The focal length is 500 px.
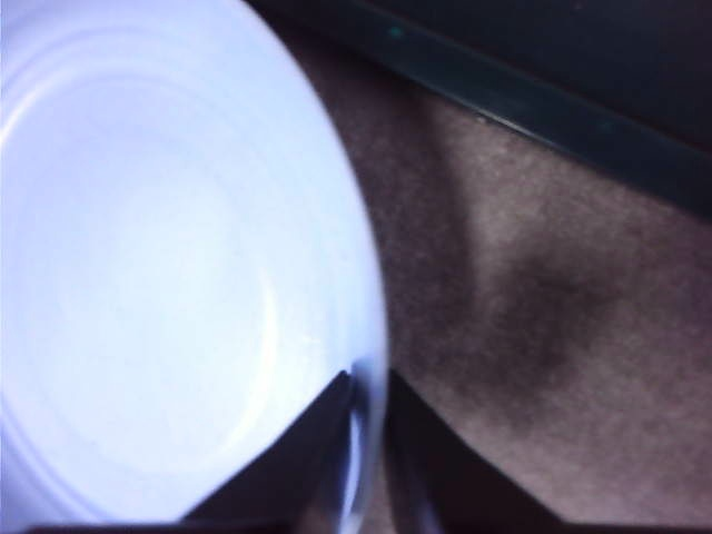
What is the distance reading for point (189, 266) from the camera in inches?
5.76

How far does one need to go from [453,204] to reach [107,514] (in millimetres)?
147

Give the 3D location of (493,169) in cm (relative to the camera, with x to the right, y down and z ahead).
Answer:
(2.8, -2.1, 11.1)

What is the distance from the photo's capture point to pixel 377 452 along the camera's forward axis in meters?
0.113

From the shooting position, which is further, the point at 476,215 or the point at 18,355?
the point at 18,355

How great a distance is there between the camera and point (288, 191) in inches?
5.16

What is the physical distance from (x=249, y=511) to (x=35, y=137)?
14.4 centimetres

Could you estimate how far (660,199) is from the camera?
0.096 m

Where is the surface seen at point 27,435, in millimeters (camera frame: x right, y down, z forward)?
(-116, 58, 172)

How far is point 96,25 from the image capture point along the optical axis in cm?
14.0

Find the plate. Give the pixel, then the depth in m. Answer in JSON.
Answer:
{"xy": [168, 279], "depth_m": 0.150}

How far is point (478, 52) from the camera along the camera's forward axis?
4.13 inches

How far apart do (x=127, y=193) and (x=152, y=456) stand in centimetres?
8.2

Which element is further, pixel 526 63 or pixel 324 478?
pixel 526 63

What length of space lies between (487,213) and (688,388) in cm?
5.4

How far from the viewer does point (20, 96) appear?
0.505 ft

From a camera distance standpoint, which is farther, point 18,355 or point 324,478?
point 18,355

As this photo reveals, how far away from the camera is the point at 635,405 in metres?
0.105
